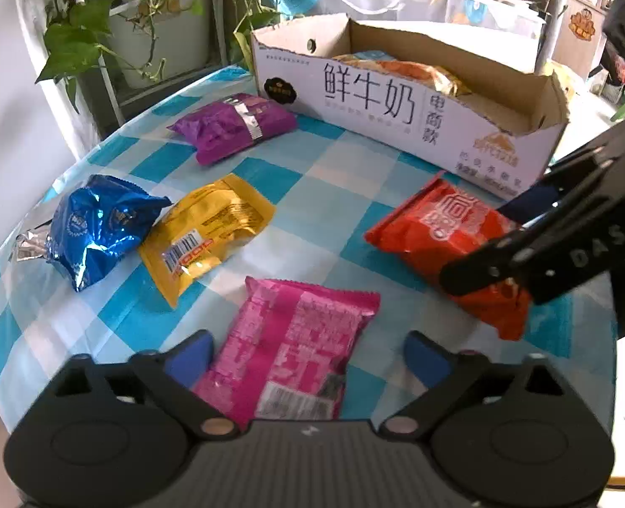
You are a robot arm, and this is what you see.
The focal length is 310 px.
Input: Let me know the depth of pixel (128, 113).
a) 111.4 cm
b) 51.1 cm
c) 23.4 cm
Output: b
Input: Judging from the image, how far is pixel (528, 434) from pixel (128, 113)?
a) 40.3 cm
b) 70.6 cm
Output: b
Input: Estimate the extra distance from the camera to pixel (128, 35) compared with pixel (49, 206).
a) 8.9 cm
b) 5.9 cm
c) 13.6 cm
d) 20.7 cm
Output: d
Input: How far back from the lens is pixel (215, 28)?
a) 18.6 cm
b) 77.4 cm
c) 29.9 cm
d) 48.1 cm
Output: d
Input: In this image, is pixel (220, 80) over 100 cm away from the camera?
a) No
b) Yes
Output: a
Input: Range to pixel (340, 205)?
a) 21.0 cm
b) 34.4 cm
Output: a
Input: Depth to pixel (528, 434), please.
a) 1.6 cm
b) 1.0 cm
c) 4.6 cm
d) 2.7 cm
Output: c
